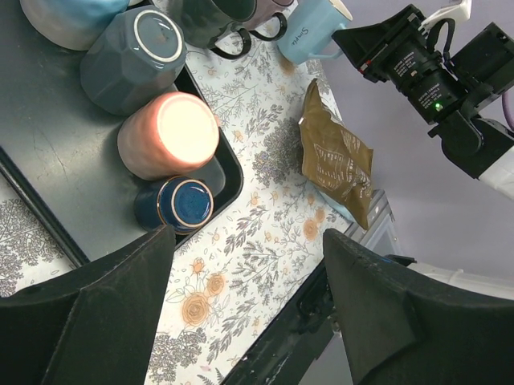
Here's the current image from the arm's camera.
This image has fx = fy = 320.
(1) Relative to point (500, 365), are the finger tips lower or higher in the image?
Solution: higher
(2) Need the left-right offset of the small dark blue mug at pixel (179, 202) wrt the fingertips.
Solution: 2.8 inches left
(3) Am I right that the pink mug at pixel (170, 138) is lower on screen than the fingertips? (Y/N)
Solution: N
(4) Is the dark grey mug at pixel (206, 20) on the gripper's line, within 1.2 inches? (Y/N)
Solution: N
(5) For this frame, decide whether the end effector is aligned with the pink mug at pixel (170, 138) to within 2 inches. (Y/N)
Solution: N
